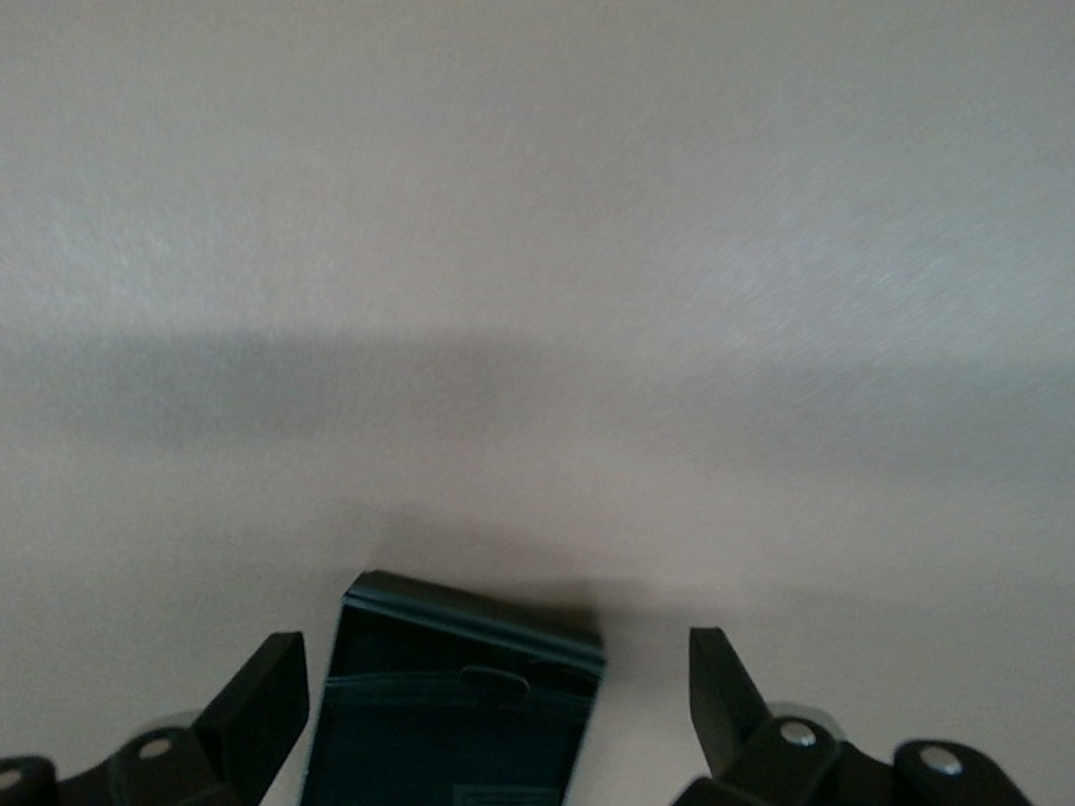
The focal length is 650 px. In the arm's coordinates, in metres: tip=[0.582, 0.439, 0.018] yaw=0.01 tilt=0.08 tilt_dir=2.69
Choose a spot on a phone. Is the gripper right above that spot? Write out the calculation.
Phone: pixel (457, 706)
Going straight down, the gripper lands at: (499, 638)
Gap right in the image: about -0.011 m
Gap up in the image: about -0.019 m
Image right, in the arm's axes = (cos(yaw), sin(yaw)) = (cos(0.01), sin(0.01)) = (1.000, 0.010)
Image up, in the arm's axes = (-sin(yaw), cos(yaw)) = (-0.010, 1.000)
Move = gap right * image right + gap up * image up = -0.011 * (1.000, 0.010) + (-0.019) * (-0.010, 1.000) = (-0.011, -0.019) m
Goal = tip + move = (0.582, 0.439) + (-0.011, -0.019) = (0.571, 0.420) m
Distance to move = sqrt((-0.011)^2 + (-0.019)^2) = 0.022 m
Lined up (within 0.02 m)? 0.022 >= 0.02, so no
